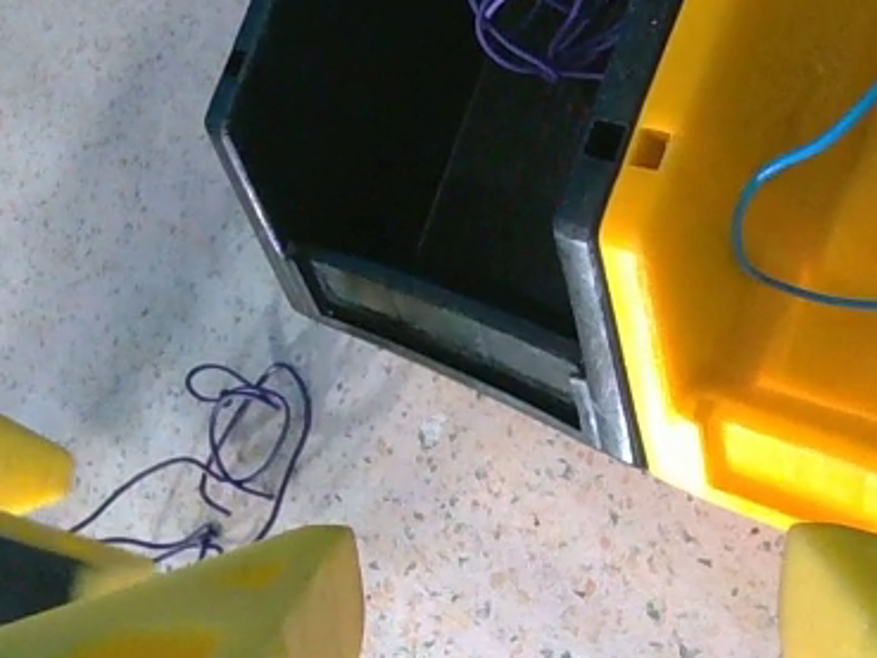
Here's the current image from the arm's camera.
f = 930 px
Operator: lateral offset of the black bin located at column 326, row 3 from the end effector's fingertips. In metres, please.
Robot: 0.060 m left
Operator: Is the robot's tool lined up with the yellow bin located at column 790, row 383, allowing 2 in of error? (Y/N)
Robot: N
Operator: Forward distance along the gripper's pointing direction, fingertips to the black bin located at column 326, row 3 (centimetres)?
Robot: 16.9 cm
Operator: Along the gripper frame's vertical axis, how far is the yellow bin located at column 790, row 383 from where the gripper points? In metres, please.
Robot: 0.050 m down
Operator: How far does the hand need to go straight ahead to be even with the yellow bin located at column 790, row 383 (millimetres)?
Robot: 101 mm
